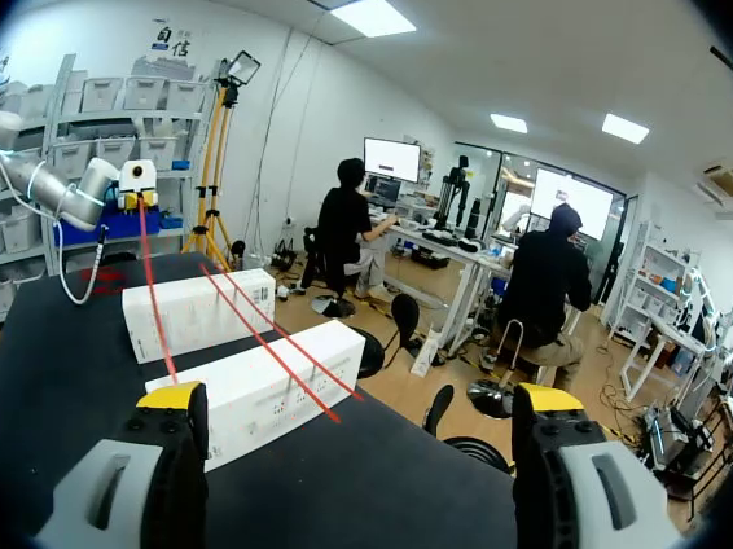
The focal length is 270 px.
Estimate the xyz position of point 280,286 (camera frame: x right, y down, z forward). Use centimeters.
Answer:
(-69.5, 10.1, 213.3)

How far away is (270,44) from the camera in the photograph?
1.840 m

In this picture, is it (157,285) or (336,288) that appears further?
(336,288)

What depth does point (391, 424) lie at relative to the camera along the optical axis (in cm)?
35.5

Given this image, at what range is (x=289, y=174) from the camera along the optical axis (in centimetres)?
275.4

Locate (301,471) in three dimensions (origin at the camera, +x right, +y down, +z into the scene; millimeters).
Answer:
(-75, 233, 253)

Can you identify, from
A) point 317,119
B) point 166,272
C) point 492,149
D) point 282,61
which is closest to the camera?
point 166,272

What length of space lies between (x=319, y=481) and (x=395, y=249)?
4197 millimetres

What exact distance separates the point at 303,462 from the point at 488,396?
60.92 inches

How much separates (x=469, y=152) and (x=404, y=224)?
14.824ft

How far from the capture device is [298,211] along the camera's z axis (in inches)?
120.19

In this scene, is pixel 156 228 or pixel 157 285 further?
pixel 156 228

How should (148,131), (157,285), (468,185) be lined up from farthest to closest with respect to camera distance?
(468,185), (148,131), (157,285)

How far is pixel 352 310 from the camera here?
2.208 m

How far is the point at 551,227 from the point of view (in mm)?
1225

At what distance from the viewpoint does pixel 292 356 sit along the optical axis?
0.300 m

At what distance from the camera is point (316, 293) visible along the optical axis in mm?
2435

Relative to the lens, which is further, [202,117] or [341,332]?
[202,117]

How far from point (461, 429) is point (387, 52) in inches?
141.09

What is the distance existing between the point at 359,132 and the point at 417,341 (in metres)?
2.751

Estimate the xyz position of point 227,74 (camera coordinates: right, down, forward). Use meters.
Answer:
(-0.884, -1.280, 1.226)

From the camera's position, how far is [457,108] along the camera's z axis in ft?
12.453

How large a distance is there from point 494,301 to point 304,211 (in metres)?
2.461
